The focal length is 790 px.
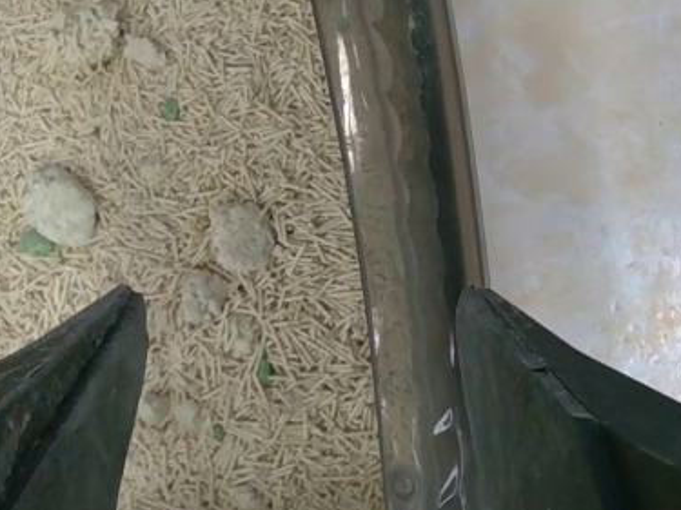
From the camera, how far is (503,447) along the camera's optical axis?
11.3 cm

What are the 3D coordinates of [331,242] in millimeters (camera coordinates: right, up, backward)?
(-3, 5, -285)

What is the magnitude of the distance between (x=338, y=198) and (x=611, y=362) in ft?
0.37

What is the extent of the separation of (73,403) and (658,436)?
0.07 m

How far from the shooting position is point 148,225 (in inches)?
11.35

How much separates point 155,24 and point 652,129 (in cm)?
18.4

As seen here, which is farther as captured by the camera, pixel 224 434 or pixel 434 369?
pixel 224 434

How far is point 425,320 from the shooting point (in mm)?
212

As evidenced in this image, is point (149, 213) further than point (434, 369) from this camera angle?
Yes

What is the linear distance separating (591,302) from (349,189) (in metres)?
0.12

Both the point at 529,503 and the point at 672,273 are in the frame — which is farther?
the point at 672,273

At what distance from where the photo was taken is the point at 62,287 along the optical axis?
29.5 centimetres

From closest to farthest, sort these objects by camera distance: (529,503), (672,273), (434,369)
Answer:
(529,503) → (434,369) → (672,273)

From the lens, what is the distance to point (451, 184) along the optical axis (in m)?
0.22

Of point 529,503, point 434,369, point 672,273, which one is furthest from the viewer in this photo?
point 672,273

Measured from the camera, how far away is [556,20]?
0.28 metres

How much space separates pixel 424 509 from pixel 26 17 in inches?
9.10

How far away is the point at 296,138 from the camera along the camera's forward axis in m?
0.28

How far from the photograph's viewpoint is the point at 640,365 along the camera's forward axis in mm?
278

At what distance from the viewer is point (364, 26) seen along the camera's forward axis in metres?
0.20

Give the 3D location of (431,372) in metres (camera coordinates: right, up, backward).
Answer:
(0.024, -0.031, -0.212)

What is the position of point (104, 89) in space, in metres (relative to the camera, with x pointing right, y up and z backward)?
(-0.089, 0.062, -0.290)

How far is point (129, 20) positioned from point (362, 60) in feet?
0.42
